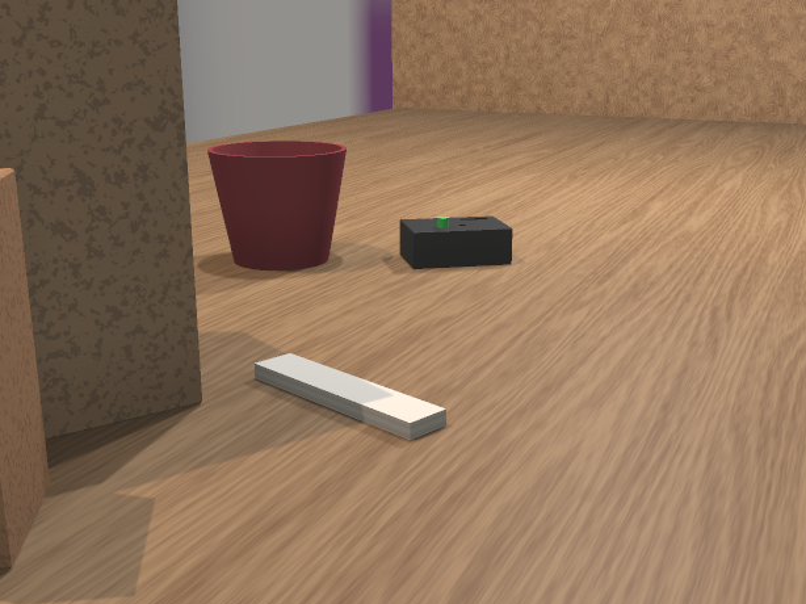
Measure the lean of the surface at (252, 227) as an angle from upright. 11 deg
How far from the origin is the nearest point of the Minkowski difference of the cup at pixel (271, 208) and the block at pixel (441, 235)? 0.040 meters
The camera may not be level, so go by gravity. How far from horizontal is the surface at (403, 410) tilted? 0 deg
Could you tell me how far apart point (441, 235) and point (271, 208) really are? 0.101 meters
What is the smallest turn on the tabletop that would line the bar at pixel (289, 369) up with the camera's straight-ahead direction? 45 deg
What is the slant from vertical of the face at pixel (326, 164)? 10 deg
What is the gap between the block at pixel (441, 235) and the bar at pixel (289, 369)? 0.182 meters
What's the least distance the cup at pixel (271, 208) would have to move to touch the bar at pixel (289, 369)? 0.168 meters
